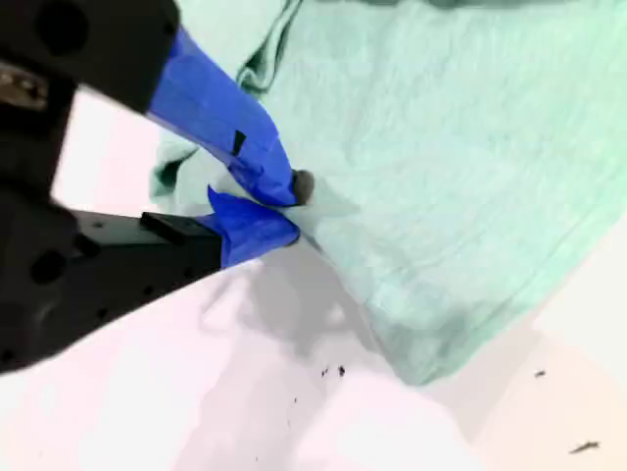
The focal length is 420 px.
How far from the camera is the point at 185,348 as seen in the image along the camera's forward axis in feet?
0.691

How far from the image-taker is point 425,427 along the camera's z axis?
14.5 cm

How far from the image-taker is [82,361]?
261mm

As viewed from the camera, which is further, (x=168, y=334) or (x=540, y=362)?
(x=168, y=334)

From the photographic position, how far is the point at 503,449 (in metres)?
0.132

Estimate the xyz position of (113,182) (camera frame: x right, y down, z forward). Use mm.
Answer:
(-134, -30, 258)

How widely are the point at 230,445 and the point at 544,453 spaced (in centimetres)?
13.0

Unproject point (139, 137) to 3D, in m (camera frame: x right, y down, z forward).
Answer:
(-0.112, -0.057, 0.246)

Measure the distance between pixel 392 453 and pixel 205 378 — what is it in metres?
0.096

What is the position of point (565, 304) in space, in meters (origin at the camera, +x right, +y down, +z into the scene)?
(0.067, 0.025, 0.125)

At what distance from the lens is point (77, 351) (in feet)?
0.867

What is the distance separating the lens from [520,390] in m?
0.130

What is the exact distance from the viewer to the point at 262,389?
0.599ft

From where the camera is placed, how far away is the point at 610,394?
0.119m

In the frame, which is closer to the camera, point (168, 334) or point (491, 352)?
point (491, 352)

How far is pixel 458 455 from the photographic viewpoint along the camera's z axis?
5.45 inches

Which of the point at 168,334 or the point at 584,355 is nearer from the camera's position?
the point at 584,355

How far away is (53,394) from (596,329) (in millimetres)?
305

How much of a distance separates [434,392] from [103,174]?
0.233 meters

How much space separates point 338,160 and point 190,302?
0.404 ft
